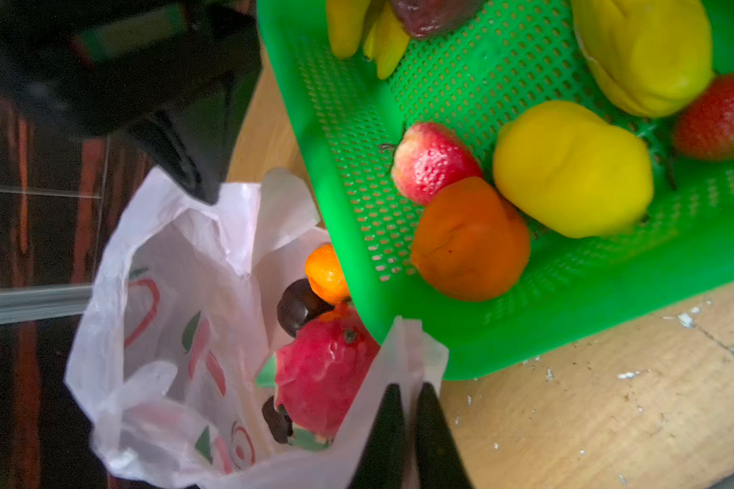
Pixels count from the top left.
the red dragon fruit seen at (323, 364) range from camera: 22.5 centimetres.
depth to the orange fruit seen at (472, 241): 16.1 centimetres.
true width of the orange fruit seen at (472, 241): 6.7 centimetres.
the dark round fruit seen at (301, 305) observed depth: 31.3 centimetres.
